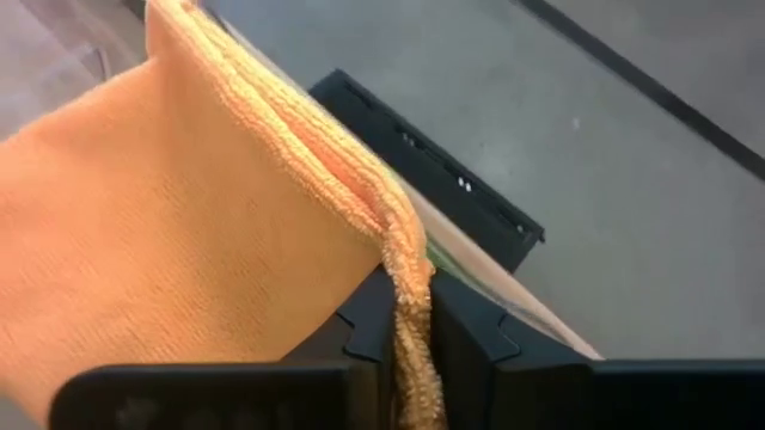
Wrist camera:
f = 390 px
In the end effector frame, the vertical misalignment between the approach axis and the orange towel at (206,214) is 0.3 cm up.
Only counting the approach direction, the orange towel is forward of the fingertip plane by 4.4 cm.
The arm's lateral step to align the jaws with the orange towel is 7.8 cm left.
